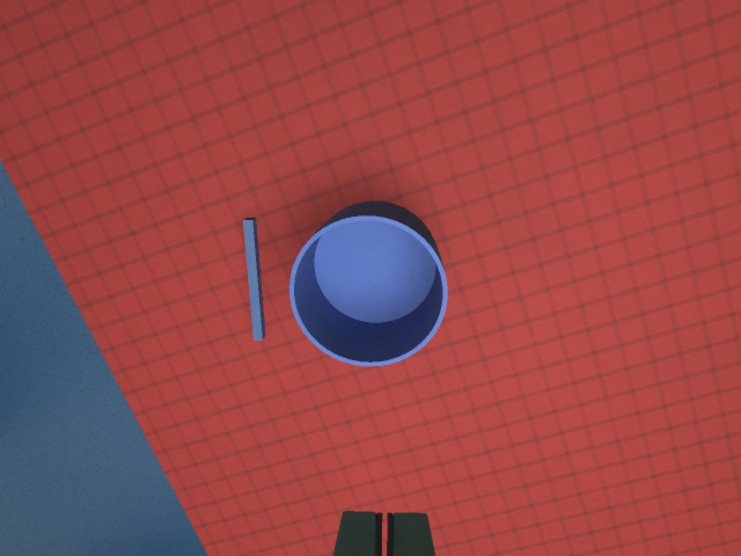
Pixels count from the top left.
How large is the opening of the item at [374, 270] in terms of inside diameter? 0.106 metres
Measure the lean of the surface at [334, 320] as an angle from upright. 2 degrees
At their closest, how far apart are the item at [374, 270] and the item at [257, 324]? 0.045 metres
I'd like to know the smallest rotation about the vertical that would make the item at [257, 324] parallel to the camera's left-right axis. 89 degrees
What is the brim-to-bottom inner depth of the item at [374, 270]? 0.075 metres
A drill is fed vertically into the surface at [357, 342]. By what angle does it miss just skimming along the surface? 1 degree
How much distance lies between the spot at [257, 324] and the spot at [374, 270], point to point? 0.113 metres
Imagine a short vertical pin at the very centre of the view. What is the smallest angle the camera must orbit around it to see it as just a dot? 17 degrees
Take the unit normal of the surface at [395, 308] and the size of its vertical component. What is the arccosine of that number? 0 degrees
